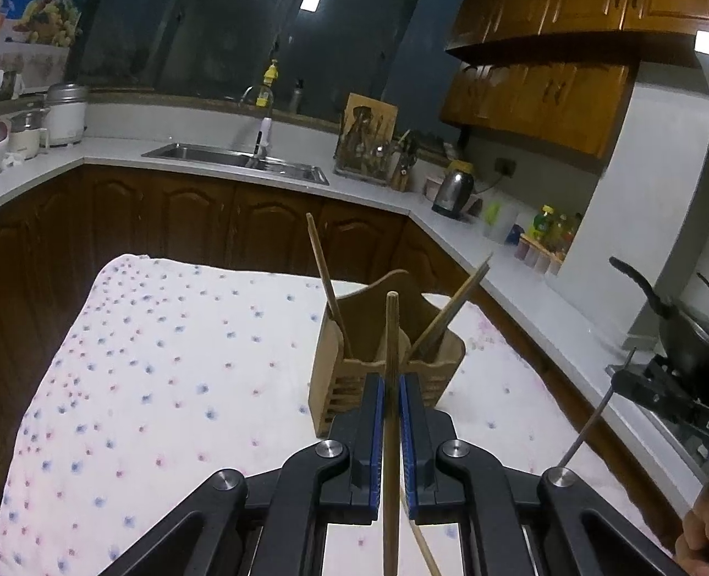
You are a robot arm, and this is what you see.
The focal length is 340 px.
Input: Distance of the surface at column 248, row 156 relative to the surface at column 111, row 410, in meters? Roughly is fine. Tell me briefly.
Output: 1.50 meters
Input: Distance of the surface at column 630, row 412 relative to the surface at column 611, row 209, in meters? Roughly is fine. Tell me briefly.
Output: 0.65 meters
Input: Distance of the surface at column 146, row 349 relative to the surface at column 203, row 60, in meters? Roughly is fine. Tell me briefly.
Output: 1.84 meters
Input: Depth-wise, the surface at column 146, row 349 or the surface at column 248, row 156: which comes first? Tell me briefly.
Output: The surface at column 146, row 349 is closer.
Input: Does the surface at column 203, row 60 lie farther from the camera than the surface at column 651, row 257?
Output: Yep
Input: what is distance of the surface at column 611, row 209 to the camera
Answer in meters. Roughly is fine. Tell me briefly.
Output: I'd estimate 0.80 meters.
